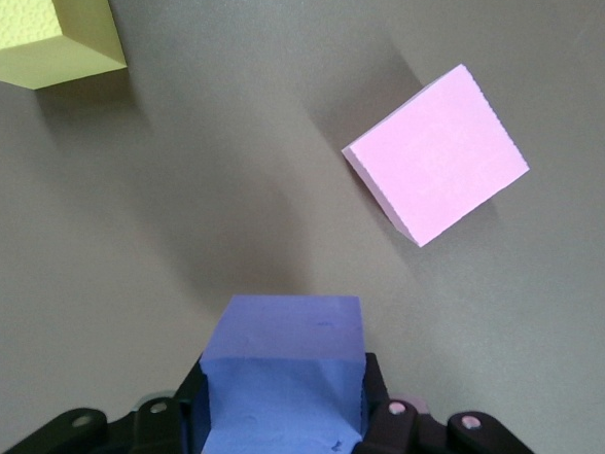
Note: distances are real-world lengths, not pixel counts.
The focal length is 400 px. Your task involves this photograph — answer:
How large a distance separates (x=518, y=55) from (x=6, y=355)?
1.250ft

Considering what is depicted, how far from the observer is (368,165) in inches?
7.34

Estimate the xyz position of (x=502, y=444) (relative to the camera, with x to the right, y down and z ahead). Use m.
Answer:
(0.050, 0.054, 0.096)

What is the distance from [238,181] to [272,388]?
0.14 meters

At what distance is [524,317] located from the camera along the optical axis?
0.26m

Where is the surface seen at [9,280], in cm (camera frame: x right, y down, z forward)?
(-19.2, 3.5, 26.4)

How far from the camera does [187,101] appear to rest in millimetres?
243

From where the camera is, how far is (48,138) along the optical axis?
250 mm

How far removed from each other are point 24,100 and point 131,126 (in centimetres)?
6.6

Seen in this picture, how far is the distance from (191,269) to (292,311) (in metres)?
0.11

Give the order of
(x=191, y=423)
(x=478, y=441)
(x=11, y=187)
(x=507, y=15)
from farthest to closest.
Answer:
(x=11, y=187)
(x=507, y=15)
(x=191, y=423)
(x=478, y=441)

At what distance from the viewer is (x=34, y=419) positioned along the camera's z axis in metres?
0.28

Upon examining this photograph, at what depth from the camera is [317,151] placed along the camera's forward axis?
245 mm

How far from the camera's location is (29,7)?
0.590 ft

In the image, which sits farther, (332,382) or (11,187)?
(11,187)

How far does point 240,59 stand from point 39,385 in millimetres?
257

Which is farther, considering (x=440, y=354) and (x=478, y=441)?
(x=440, y=354)

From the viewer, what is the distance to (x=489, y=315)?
10.07 inches

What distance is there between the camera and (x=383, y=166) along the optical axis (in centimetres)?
18.6

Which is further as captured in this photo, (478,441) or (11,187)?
(11,187)

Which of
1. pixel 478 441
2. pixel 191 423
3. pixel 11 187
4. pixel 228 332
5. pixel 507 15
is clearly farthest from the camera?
pixel 11 187

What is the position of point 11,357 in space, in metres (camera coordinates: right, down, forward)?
(-0.198, 0.089, 0.273)

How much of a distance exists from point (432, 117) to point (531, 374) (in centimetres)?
19.4
